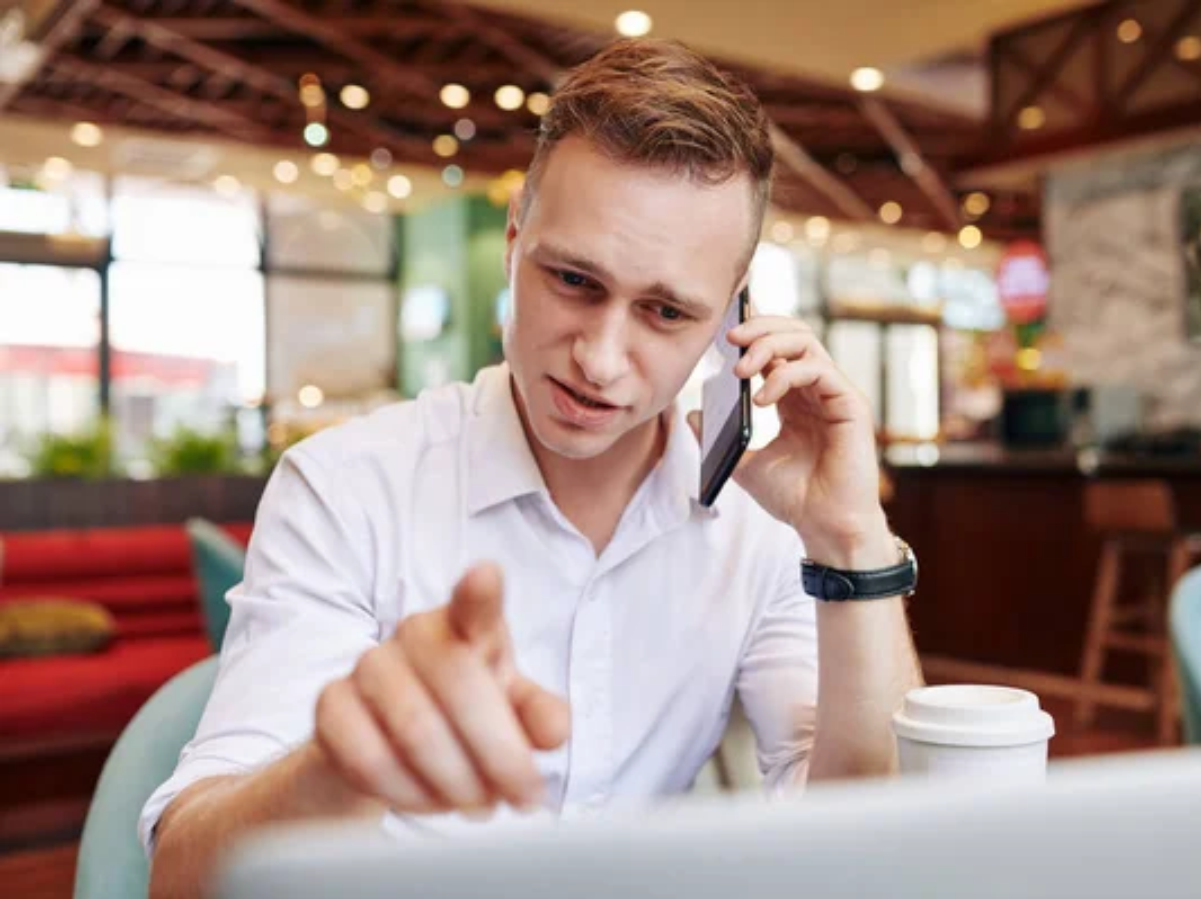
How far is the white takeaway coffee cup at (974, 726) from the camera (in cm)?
76.1
